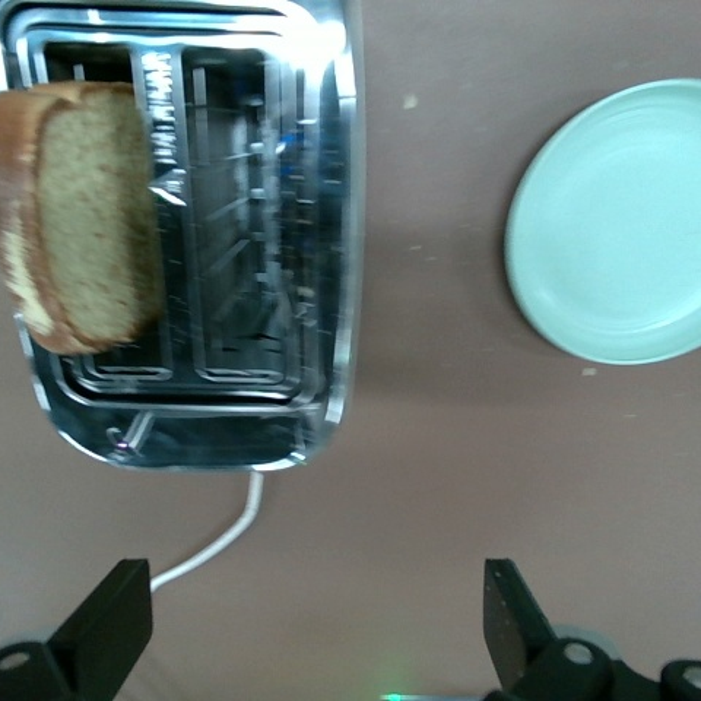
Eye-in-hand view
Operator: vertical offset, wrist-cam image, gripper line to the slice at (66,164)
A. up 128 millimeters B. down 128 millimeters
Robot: A.
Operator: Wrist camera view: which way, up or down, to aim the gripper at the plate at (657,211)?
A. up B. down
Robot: A.
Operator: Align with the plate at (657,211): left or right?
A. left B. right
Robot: B.
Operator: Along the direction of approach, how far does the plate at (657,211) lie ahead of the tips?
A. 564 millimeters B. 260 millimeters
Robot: B.
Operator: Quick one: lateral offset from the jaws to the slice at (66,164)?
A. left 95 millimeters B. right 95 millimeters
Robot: A.
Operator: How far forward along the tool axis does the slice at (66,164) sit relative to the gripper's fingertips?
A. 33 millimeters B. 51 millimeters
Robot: B.
